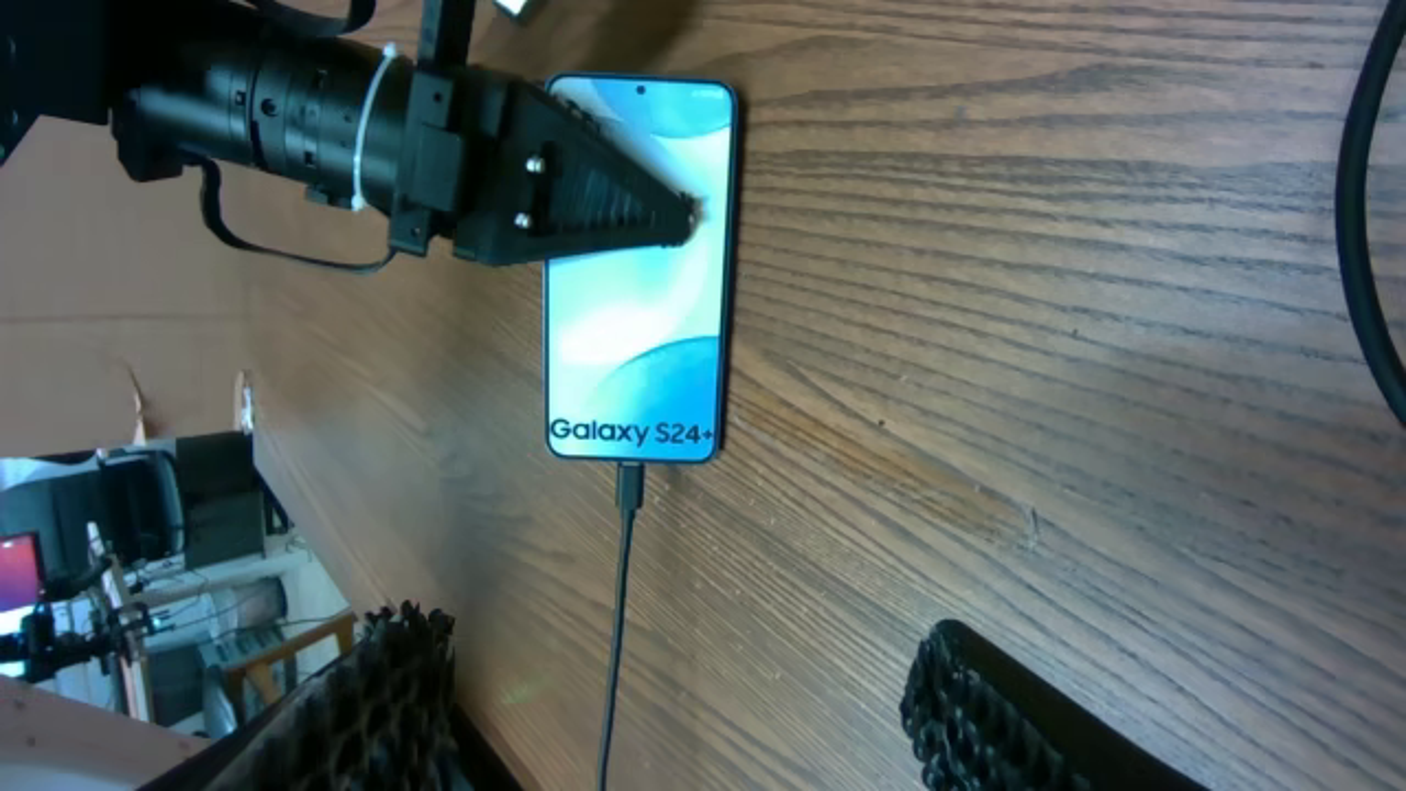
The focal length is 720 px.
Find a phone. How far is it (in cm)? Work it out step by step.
Location: (638, 299)
Edges: (545, 266), (730, 270)
Size in the image = sqrt((730 - 545)^2 + (270 - 266)^2) = 185 px
Actual size: about 7.9 cm
Depth = focal length * actual size / size in the image = 720 * 7.9 / 185 = 30.7 cm
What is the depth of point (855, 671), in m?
0.28
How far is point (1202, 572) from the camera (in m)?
0.20
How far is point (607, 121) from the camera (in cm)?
28.8
